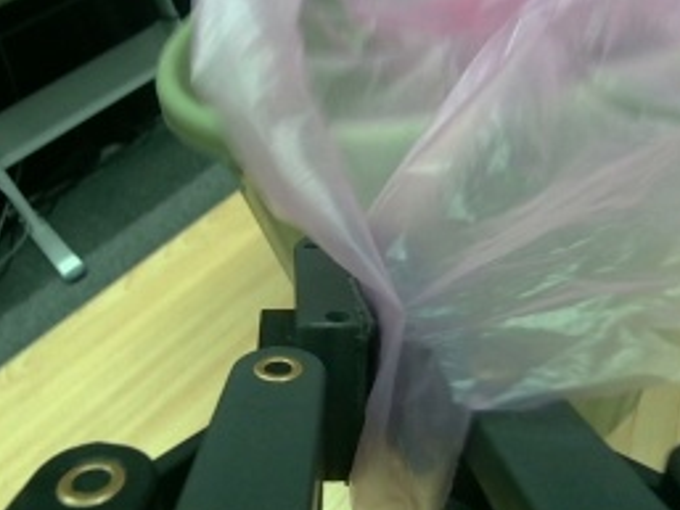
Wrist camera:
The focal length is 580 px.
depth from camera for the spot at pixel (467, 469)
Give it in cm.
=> Looks like 7.4cm.
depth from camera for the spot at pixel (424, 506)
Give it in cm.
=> Looks like 7.9cm.
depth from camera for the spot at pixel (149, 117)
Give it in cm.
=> Looks like 223.4cm.
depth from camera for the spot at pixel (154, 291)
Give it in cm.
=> Looks like 43.3cm.
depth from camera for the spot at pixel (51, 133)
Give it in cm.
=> Looks like 175.9cm.
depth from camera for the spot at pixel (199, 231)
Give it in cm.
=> Looks like 48.0cm.
